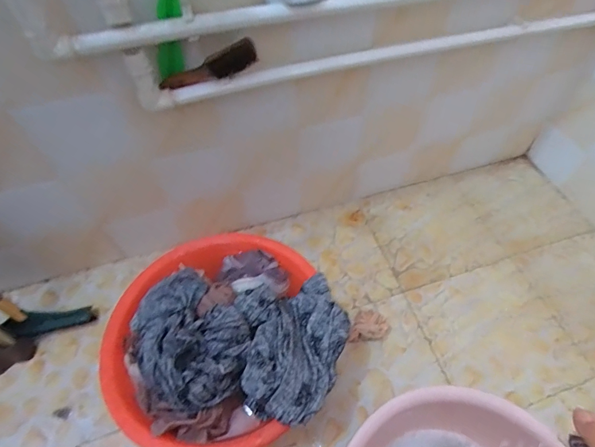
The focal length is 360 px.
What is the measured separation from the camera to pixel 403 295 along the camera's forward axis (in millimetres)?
813

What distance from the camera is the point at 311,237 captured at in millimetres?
912

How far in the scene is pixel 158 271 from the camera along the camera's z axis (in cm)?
71.3

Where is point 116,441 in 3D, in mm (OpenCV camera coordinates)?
(-315, 383, 665)

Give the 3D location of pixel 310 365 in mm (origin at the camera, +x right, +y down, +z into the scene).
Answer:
(23, 228, 585)

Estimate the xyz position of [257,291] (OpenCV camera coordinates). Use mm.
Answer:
(-71, 125, 682)

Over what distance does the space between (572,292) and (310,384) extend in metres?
0.650

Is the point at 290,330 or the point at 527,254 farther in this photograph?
the point at 527,254

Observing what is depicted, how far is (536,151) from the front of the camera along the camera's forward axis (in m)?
0.981

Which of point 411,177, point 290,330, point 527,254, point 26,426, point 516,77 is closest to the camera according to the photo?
point 290,330

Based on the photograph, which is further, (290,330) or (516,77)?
(516,77)

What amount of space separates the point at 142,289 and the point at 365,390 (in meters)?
0.469

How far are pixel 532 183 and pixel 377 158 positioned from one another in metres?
0.449

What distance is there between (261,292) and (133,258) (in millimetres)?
368

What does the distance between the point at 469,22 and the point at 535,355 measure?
0.669 metres

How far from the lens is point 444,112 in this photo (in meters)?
0.838

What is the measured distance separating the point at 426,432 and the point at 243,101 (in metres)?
0.671

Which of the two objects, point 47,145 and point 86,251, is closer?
point 47,145

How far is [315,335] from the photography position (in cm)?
62.2

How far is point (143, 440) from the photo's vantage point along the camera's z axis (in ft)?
1.880

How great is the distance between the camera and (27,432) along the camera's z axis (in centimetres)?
65.5

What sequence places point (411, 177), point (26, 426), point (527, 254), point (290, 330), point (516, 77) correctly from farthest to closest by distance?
1. point (411, 177)
2. point (527, 254)
3. point (516, 77)
4. point (26, 426)
5. point (290, 330)

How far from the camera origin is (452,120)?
859 millimetres
